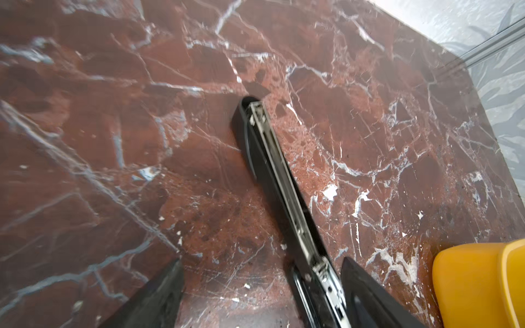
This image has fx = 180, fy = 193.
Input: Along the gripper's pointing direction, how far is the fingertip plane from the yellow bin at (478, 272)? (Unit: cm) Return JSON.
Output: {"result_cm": 5.7}
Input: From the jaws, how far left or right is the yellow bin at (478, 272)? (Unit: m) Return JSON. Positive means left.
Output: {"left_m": -0.223}
